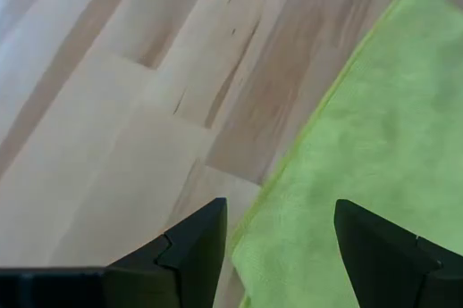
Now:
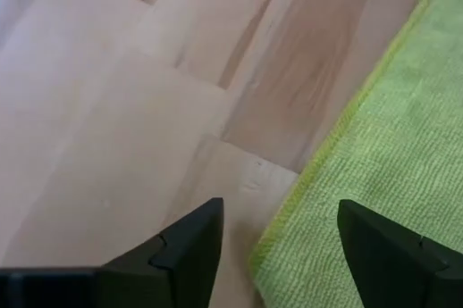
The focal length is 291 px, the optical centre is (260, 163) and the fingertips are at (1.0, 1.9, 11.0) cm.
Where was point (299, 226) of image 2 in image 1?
[260, 221]
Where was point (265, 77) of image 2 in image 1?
[237, 119]
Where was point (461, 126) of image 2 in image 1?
[376, 149]
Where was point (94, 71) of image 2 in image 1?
[115, 120]
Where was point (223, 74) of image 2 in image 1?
[207, 118]
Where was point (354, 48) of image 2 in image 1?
[301, 96]
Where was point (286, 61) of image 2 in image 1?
[252, 107]
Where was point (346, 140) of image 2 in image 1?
[295, 161]
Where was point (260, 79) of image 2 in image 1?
[234, 120]
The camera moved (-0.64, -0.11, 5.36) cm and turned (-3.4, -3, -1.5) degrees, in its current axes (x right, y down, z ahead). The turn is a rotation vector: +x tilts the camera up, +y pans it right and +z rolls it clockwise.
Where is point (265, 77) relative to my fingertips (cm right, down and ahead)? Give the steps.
Match in image 1: (237, 119)
Lens distortion: small
Without the rotation = (237, 119) rotated by (3.4, 3, 1.5) degrees = (254, 101)
Parallax in y = 101 - 77 = 24 px
Pixels from centre = 101 - 163 = -62 px
Depth = (focal length * move down - pixels from centre * move ahead) / parallax = (291 * (-0.11) - (-62) * 5.36) / 24 = (-32.01 - (-332.32)) / 24 = 300.31 / 24 = 12.5 cm
Right of the camera = (x - centre x) * depth / focal length = (265 - 260) * 12.5 / 291 = 0.2 cm
Down from the camera = (y - centre y) * depth / focal length = (77 - 163) * 12.5 / 291 = -3.7 cm
From the fingertips = (right, down, depth) - fingertips = (0.2, -3.7, 12.5) - (1.0, 1.9, 11.0) = (-0.8, -5.6, 1.5) cm
Between the fingers? no
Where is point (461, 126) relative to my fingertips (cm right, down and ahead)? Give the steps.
Match in image 1: (376, 149)
Lens distortion: small
Without the rotation = (376, 149) rotated by (3.4, 3, 1.5) degrees = (395, 134)
Parallax in x = 395 - 461 = -66 px
Pixels from centre = 395 - 260 = 135 px
Depth = (focal length * move right - pixels from centre * move ahead) / parallax = (291 * (-0.64) - 135 * 5.36) / (-66) = (-186.24 - 723.6) / (-66) = -909.84 / (-66) = 13.8 cm
Right of the camera ≈ 9.7 cm
Down from the camera ≈ -1.8 cm
From the fingertips = (right, down, depth) - fingertips = (9.7, -1.8, 13.8) - (1.0, 1.9, 11.0) = (8.7, -3.7, 2.8) cm
Between the fingers? no
